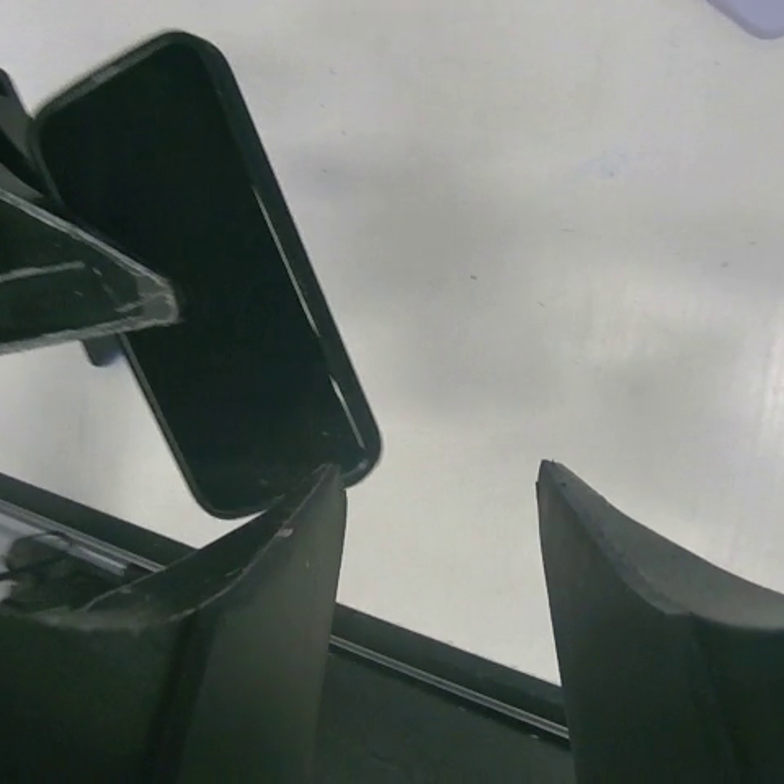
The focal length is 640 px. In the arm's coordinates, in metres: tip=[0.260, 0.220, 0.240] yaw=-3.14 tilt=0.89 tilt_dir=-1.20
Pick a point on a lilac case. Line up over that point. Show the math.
Lilac case: at (768, 25)
Where the gripper would land: (608, 404)
Error right in the image: about 0.075 m
Error up in the image: about 0.187 m
Image right, in the arm's axes = (cos(yaw), sin(yaw)) = (cos(-3.14), sin(-3.14)) = (-1.000, -0.002)
Image up, in the arm's axes = (-sin(yaw), cos(yaw)) = (0.002, -1.000)
Move = error right * image right + error up * image up = 0.075 * (-1.000, -0.002) + 0.187 * (0.002, -1.000) = (-0.075, -0.187) m
Target = tip + move = (0.260, 0.220) + (-0.075, -0.187) = (0.185, 0.033) m
Distance to move = sqrt((-0.075)^2 + (-0.187)^2) = 0.201 m
Lined up before moving (within 0.02 m)? 0.201 >= 0.02, so no
